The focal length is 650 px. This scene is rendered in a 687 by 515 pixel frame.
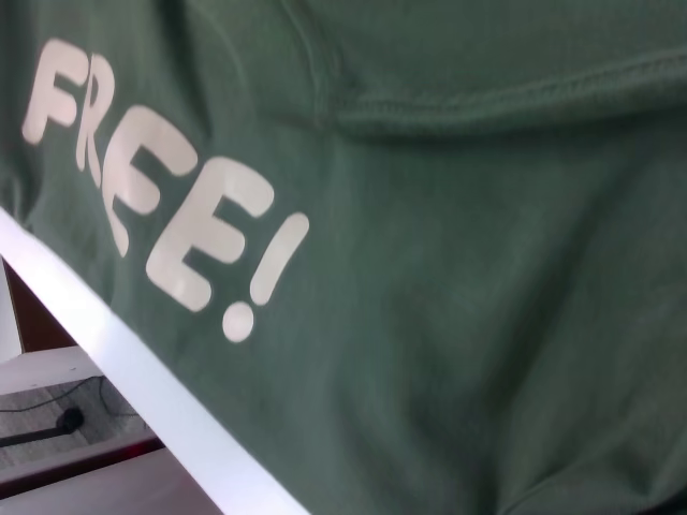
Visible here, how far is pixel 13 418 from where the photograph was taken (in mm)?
1478
